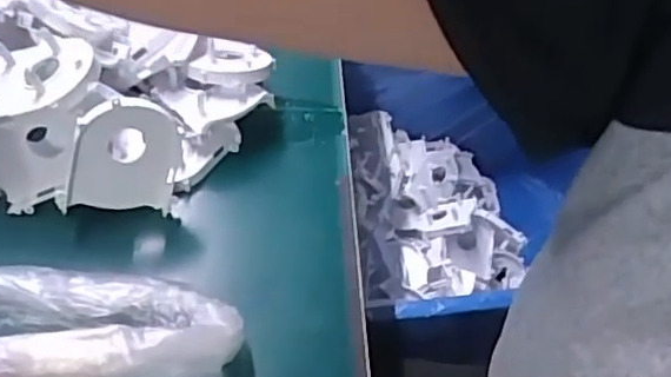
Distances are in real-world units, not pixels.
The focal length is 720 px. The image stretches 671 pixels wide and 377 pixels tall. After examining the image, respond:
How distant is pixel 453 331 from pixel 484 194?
0.425 metres

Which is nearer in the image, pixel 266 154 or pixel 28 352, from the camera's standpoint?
pixel 28 352

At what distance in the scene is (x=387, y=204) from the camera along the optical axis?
87.6 centimetres

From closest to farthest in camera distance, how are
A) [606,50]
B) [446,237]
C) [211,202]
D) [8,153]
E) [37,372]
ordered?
[606,50] < [37,372] < [8,153] < [211,202] < [446,237]

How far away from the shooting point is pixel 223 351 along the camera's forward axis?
1.230ft

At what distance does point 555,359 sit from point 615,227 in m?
0.055

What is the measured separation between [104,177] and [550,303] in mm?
292

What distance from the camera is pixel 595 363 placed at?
0.251 meters

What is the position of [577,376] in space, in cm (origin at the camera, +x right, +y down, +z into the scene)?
(8.6, 6.7, 25.6)

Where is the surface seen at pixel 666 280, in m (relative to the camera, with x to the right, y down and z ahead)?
(0.104, 0.029, 0.227)

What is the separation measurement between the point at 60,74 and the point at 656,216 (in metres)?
0.344

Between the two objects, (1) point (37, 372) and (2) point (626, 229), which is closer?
(2) point (626, 229)

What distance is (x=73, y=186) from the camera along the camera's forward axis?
1.458ft

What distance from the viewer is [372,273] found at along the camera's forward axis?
0.744 metres

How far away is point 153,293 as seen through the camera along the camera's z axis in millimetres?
420

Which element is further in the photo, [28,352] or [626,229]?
[28,352]

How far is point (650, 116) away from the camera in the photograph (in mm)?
225

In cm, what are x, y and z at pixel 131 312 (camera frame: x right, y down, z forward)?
(-11.7, 7.1, 41.0)

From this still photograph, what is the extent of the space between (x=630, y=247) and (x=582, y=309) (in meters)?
0.030

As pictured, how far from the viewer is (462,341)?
626 millimetres

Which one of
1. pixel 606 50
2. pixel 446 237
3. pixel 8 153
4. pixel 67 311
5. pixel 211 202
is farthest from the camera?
pixel 446 237

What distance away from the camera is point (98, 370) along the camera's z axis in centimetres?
34.8

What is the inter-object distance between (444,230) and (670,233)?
0.636 m
